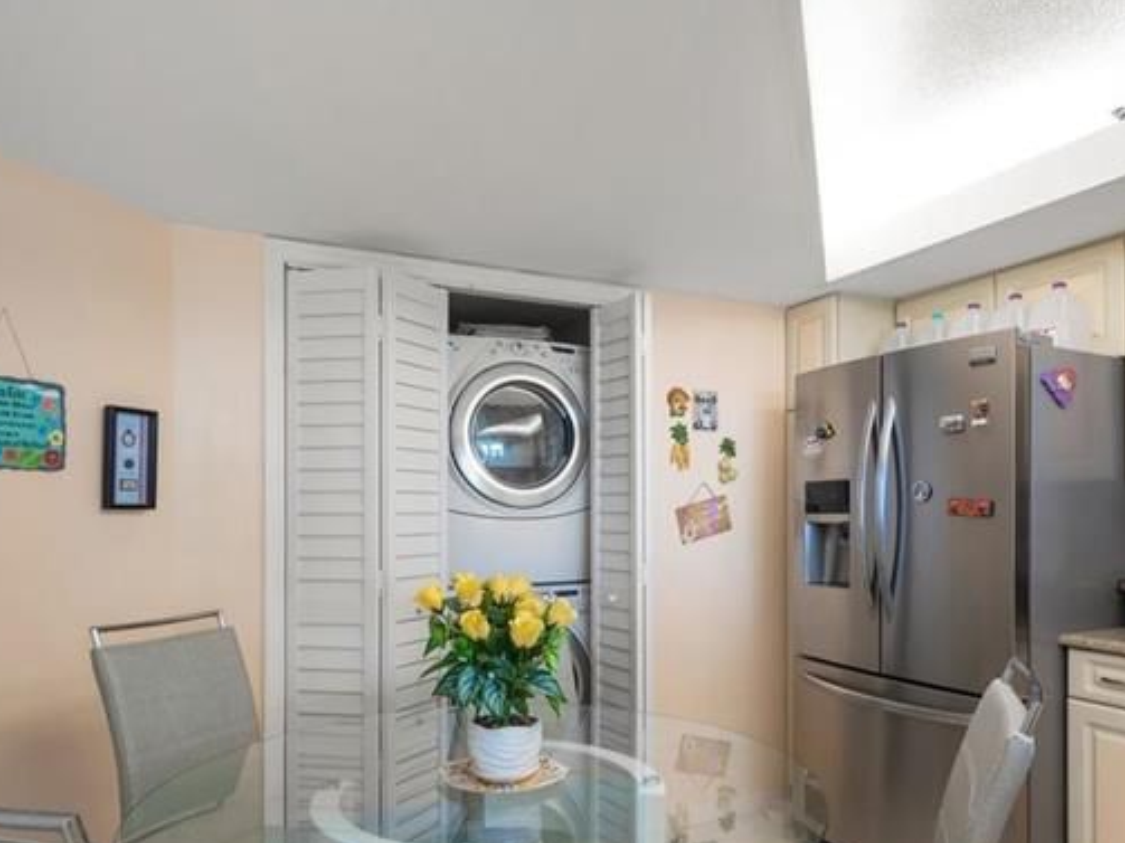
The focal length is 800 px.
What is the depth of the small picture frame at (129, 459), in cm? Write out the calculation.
Edge pixels: (132, 406), (130, 512)
Physical size ~ 29.2 cm
Apparent size = sqrt((132 - 130)**2 + (512 - 406)**2) = 106 px
Distance = focal length * physical size / apparent size = 800 * 29.2 / 106 = 220.4 cm
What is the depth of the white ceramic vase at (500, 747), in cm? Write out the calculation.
Edge pixels: (467, 751), (543, 751)
Physical size ~ 14.9 cm
Apparent size = 543 - 467 = 76 px
Distance = focal length * physical size / apparent size = 800 * 14.9 / 76 = 156.8 cm
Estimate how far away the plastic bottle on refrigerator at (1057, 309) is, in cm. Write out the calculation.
Edge pixels: (1061, 278), (1061, 346)
Physical size ~ 21.3 cm
Apparent size = 346 - 278 = 68 px
Distance = focal length * physical size / apparent size = 800 * 21.3 / 68 = 250.6 cm
